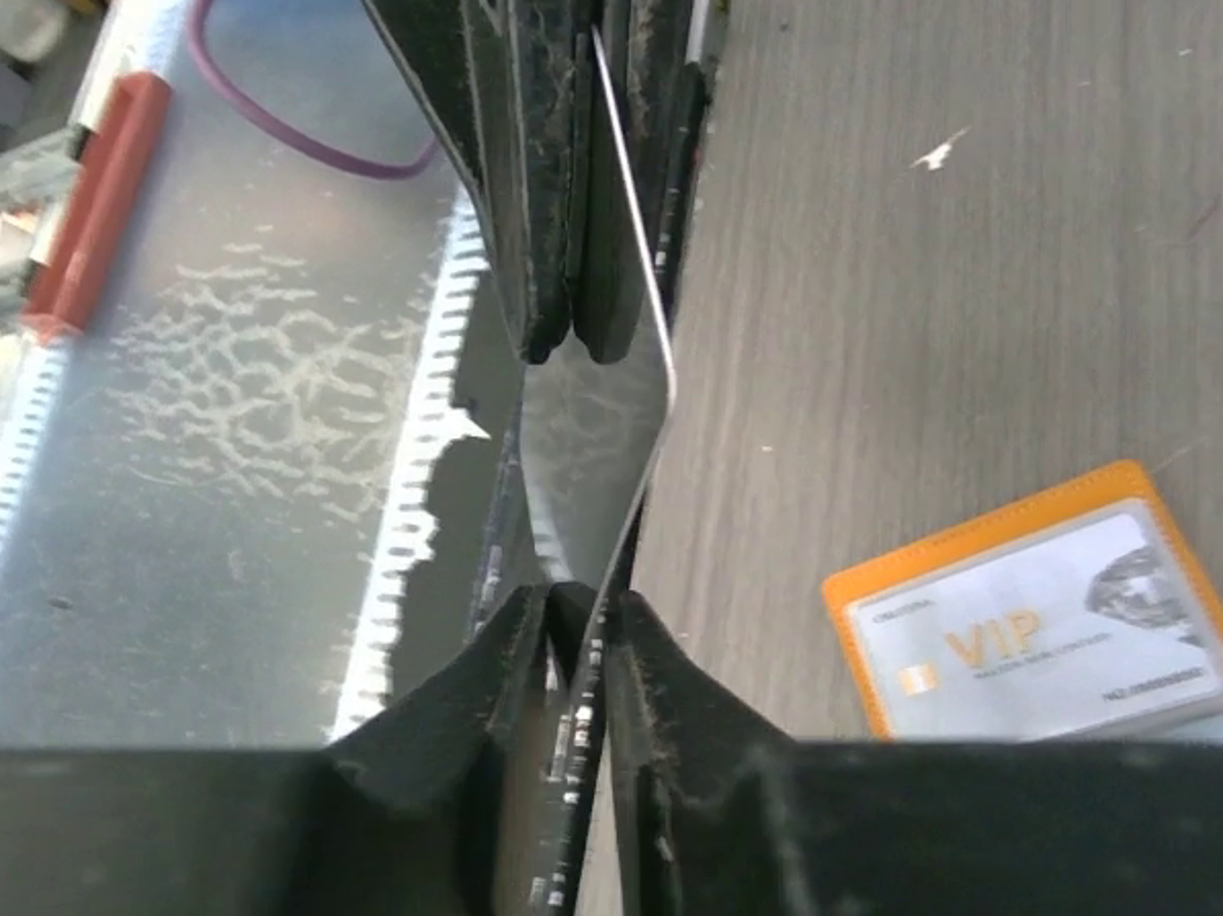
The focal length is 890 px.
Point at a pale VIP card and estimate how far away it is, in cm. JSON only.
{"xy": [1043, 640], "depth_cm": 26.1}
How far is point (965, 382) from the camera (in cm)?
30.5
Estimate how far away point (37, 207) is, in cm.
69.1
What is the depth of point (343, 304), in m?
0.482
